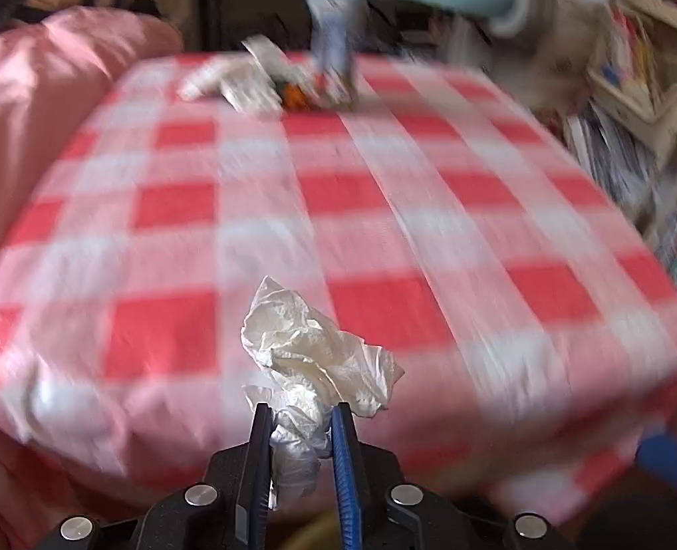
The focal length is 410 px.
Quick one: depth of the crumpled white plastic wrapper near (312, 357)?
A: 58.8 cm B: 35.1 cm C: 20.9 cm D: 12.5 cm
D
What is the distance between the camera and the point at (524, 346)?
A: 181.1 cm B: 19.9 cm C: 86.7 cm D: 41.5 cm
B
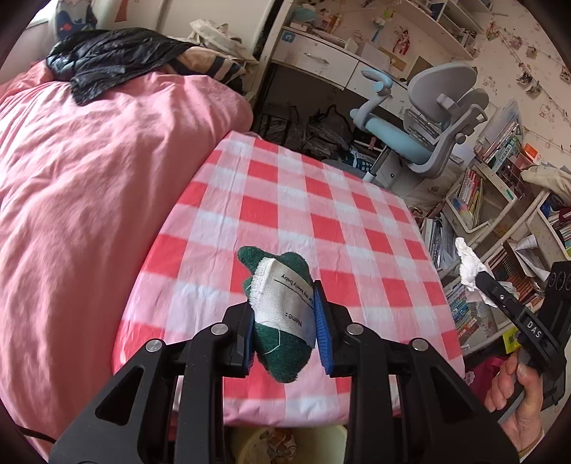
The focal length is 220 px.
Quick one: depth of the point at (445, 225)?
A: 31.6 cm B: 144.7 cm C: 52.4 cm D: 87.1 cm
D
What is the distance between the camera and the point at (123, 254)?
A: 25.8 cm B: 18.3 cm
B
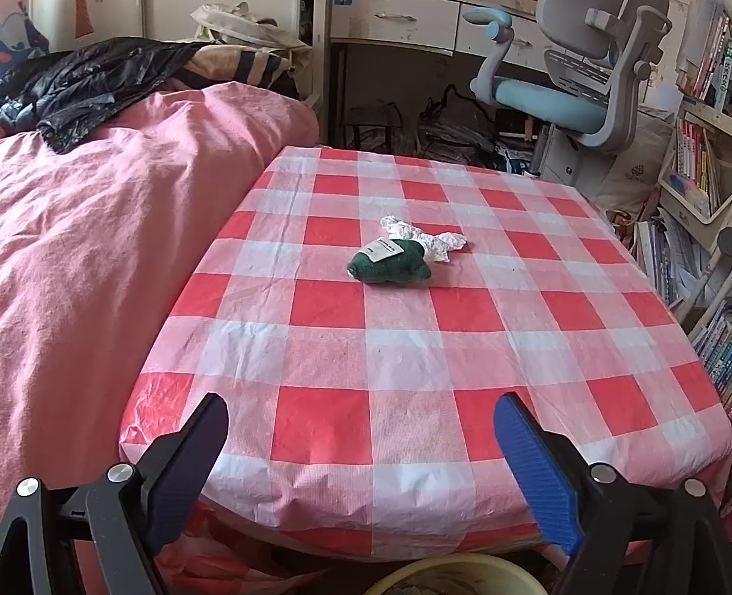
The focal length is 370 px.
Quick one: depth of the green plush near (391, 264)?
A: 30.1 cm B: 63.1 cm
A
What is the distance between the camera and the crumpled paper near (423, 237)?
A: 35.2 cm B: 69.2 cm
A
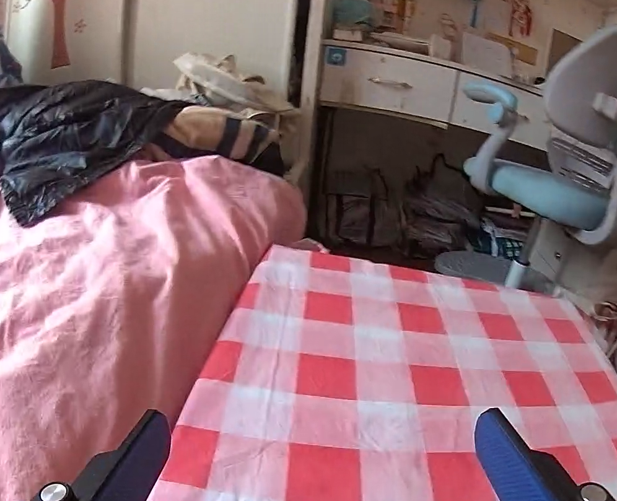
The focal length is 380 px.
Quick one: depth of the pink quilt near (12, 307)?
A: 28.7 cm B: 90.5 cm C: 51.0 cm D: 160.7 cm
A
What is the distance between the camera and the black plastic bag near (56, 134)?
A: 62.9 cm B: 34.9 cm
A
